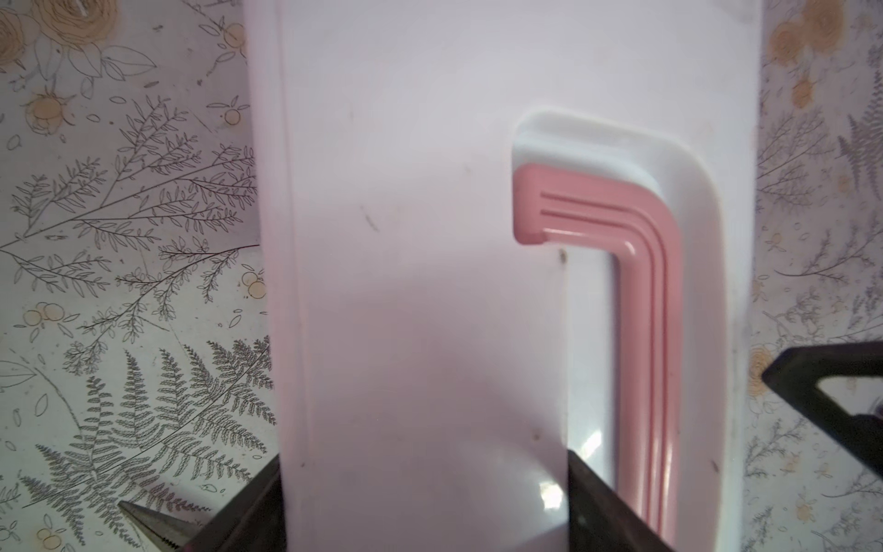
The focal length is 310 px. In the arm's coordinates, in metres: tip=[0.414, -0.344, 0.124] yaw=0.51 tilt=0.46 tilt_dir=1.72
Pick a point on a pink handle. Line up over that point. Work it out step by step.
Pink handle: pixel (571, 208)
Spot straight below the gripper: (396, 363)
Error right in the image ≈ 0.035 m
Error up in the image ≈ 0.071 m
Image right, in the arm's axes = (cos(yaw), sin(yaw)) = (cos(0.51), sin(0.51)) = (0.873, 0.488)
Image up, in the arm's axes = (-sin(yaw), cos(yaw)) = (-0.488, 0.873)
Move = error right × image right + error up × image up = 0.035 × (0.873, 0.488) + 0.071 × (-0.488, 0.873) = (-0.004, 0.079) m
New position = tip + move = (0.414, -0.344) + (-0.004, 0.079) = (0.410, -0.265) m
Length of the move = √((-0.004)² + 0.079²) = 0.079 m
Lined up before moving (within 0.02 m)? 0.079 ≥ 0.02, so no
